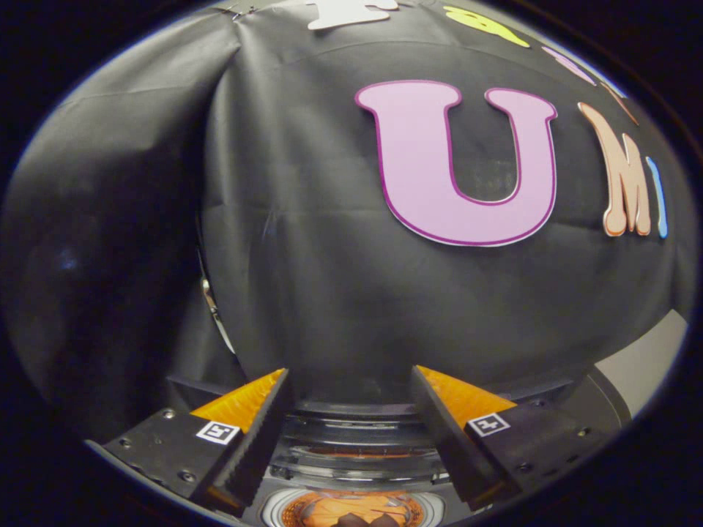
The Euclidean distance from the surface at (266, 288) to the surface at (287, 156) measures 9.3 inches.
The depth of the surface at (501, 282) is 12.1 inches.
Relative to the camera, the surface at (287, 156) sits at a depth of 12.3 inches.
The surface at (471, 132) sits 10.2 inches from the camera.
